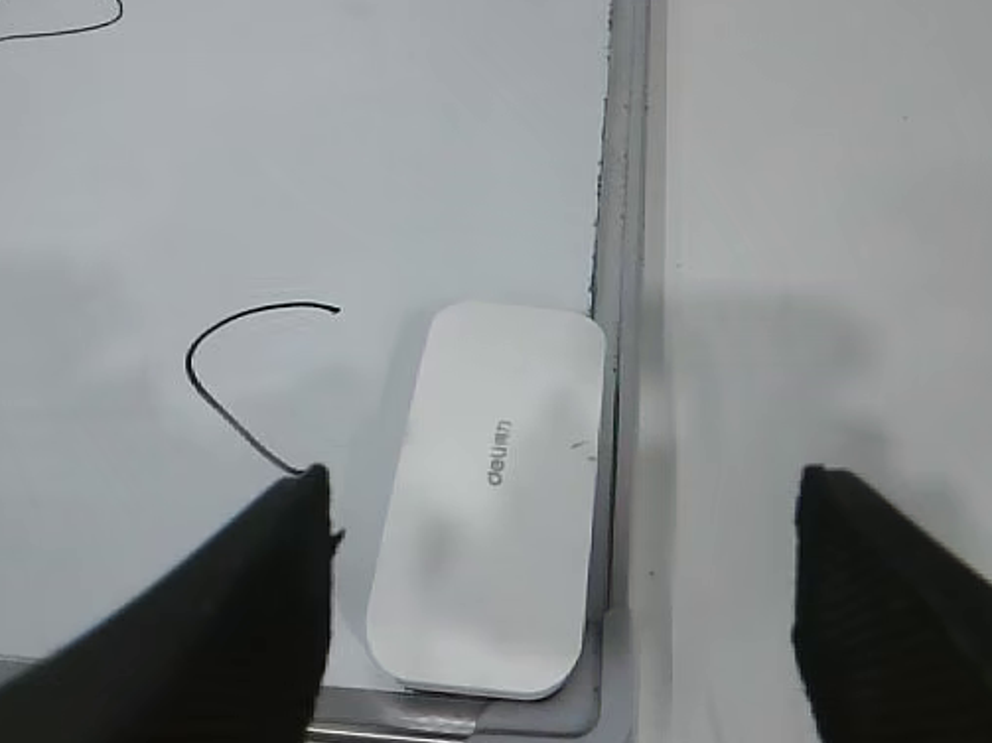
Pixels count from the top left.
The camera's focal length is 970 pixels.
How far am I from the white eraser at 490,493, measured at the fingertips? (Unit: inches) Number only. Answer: 6.7
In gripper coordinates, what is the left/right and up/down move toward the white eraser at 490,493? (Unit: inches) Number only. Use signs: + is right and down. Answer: (-0.7, 3.6)
